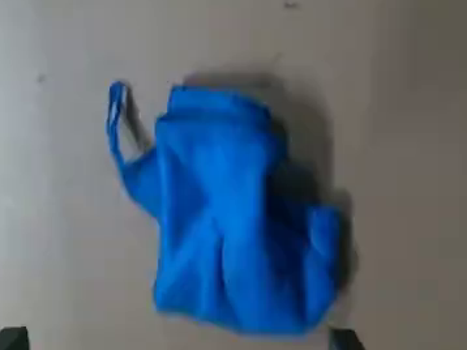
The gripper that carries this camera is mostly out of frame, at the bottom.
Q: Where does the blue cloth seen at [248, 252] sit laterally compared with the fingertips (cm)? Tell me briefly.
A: Approximately 2.8 centimeters right.
